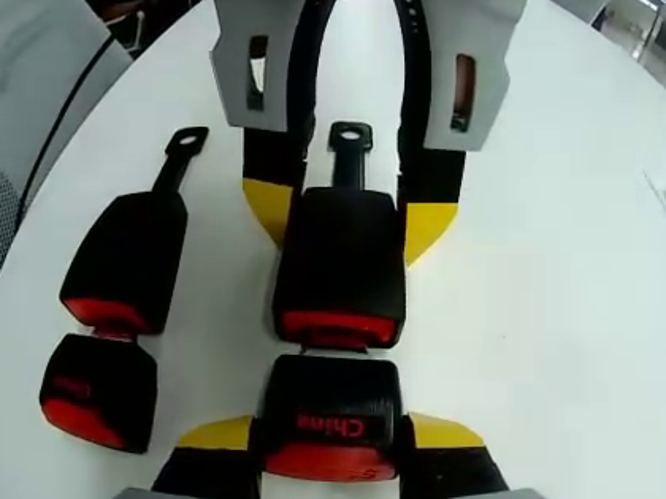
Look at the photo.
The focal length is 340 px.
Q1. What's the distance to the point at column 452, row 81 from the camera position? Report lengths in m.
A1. About 0.089 m.

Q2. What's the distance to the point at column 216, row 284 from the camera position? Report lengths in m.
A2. About 0.157 m.

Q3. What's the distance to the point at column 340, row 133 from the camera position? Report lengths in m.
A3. About 0.210 m.

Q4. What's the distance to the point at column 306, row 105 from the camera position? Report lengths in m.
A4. About 0.106 m.

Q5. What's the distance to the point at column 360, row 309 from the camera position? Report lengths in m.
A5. About 0.119 m.

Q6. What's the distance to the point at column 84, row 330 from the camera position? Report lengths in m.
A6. About 0.138 m.

